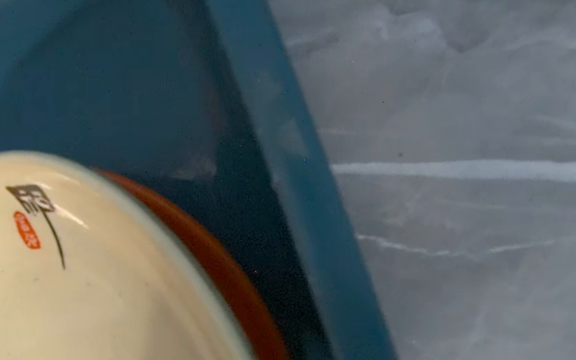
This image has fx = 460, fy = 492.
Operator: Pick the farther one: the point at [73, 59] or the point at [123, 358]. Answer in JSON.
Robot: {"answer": "point at [73, 59]"}
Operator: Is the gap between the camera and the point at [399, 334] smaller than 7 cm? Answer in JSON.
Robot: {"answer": false}
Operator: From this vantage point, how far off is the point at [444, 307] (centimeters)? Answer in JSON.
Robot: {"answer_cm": 13.3}
